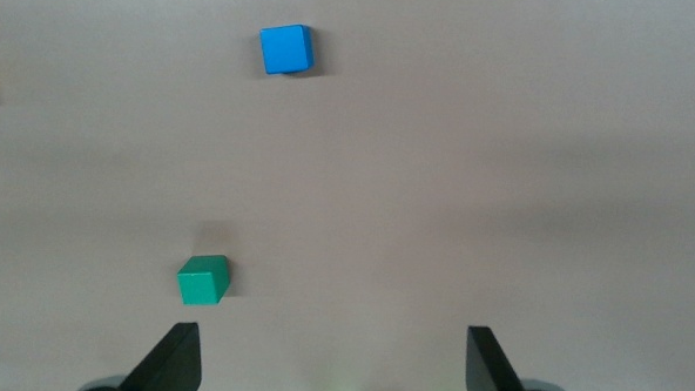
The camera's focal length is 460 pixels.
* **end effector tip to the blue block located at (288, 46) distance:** 400 millimetres
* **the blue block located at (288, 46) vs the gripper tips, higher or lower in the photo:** higher
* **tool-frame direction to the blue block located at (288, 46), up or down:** up
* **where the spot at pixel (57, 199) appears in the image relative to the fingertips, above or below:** above
